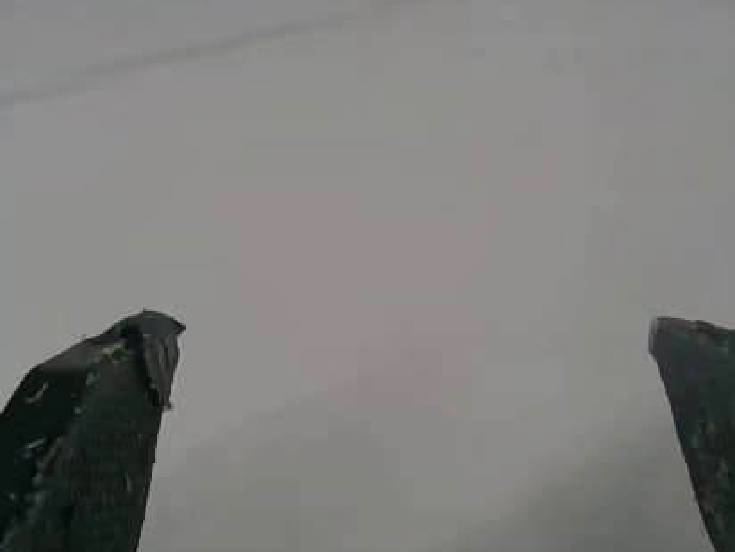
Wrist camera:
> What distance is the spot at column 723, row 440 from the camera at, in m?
The estimated depth of the spot at column 723, row 440 from the camera is 0.083 m.
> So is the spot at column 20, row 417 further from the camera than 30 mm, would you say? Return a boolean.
True
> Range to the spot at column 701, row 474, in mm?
The depth of the spot at column 701, row 474 is 88 mm.
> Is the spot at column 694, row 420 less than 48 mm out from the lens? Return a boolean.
False
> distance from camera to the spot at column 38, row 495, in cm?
From where the picture was taken, the spot at column 38, row 495 is about 6.1 cm away.
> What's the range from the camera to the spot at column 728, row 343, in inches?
From the lens, the spot at column 728, row 343 is about 3.4 in away.
